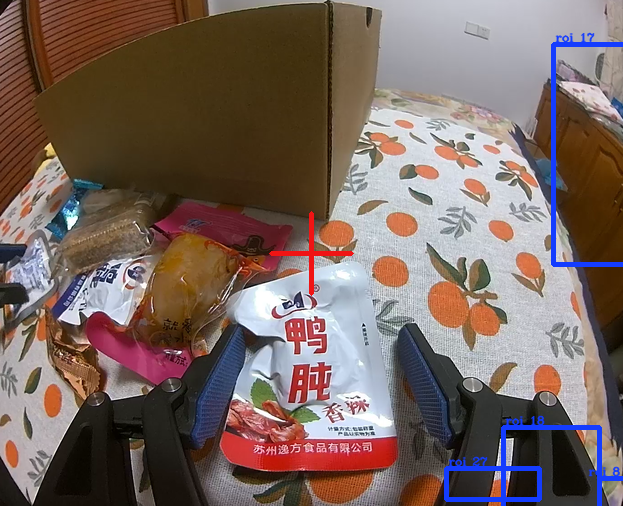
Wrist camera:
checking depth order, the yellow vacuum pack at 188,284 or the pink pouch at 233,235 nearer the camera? yellow vacuum pack
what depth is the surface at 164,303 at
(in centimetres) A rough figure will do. 10
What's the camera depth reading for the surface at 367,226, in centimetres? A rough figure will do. 17
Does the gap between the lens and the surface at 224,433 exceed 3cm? Yes.
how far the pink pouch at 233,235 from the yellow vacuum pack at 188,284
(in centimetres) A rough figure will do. 6
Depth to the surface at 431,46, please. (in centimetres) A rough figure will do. 136
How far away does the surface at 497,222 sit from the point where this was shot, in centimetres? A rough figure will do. 17
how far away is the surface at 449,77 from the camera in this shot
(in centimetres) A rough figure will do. 149
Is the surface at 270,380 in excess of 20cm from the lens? No.
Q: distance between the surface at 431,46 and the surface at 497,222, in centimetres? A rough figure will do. 193
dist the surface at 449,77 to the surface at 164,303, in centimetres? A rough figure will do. 213
